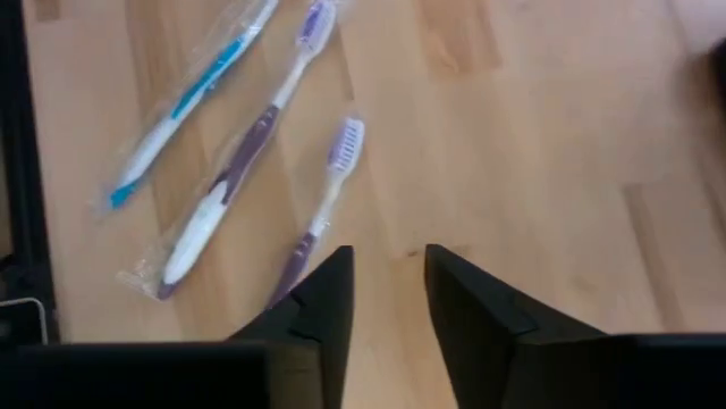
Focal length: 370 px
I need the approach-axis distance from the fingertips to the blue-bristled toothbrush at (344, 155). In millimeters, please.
92 mm
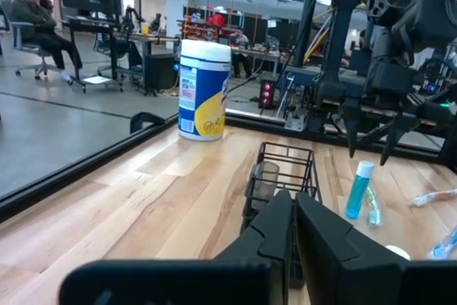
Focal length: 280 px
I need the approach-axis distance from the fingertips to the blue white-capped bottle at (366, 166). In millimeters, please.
292 mm
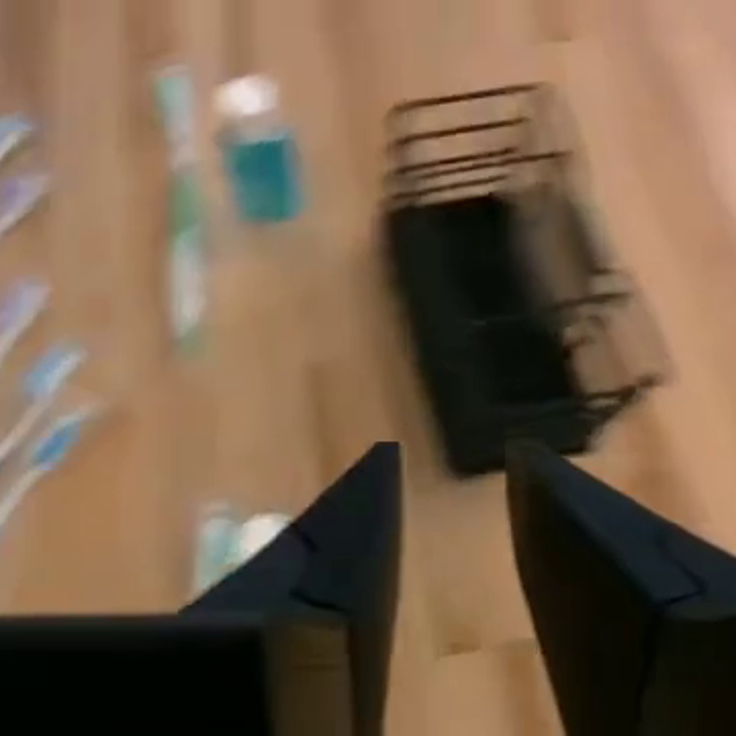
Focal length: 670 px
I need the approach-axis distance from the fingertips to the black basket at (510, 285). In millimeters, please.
264 mm
